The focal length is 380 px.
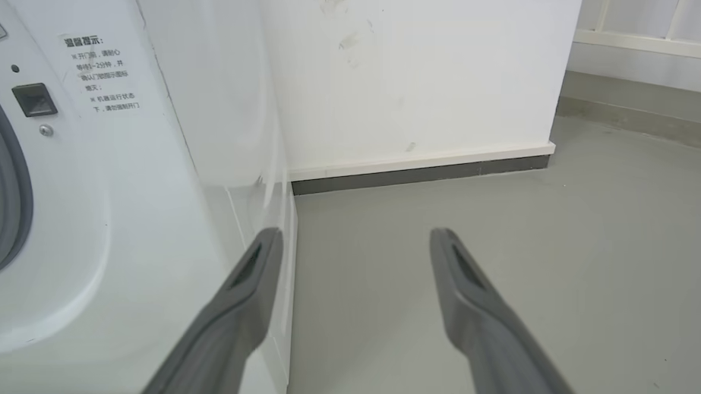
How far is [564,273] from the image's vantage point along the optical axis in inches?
27.63

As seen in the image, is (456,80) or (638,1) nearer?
(456,80)

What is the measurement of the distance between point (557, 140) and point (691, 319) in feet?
2.18

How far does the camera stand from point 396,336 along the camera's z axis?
0.62 meters

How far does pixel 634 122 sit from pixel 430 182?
0.70m

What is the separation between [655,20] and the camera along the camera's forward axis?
3.910ft

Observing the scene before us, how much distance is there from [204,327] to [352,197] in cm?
91.0

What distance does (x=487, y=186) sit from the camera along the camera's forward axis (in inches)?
38.03

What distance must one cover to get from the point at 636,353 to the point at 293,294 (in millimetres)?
573

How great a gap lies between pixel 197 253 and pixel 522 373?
0.30 m

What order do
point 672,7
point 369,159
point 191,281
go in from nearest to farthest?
point 191,281 → point 369,159 → point 672,7

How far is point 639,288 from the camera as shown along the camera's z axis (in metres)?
0.65

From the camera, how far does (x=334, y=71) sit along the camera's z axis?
0.84 meters

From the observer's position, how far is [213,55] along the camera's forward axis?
365 millimetres

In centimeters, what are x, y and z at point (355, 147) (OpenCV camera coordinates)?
(1.2, -12.4, 94.7)

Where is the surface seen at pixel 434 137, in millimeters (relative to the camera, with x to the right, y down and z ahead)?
(206, -147, 938)

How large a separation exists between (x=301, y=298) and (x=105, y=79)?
1.803ft

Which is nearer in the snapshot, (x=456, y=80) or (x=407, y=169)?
(x=456, y=80)

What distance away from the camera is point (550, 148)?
0.96m

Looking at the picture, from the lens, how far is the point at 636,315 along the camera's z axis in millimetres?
608

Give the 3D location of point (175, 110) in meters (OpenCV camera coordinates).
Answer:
(-0.119, -0.059, 0.257)

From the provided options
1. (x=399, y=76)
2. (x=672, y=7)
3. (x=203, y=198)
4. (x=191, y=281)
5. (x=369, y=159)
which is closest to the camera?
(x=203, y=198)

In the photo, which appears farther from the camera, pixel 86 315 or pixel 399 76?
pixel 399 76
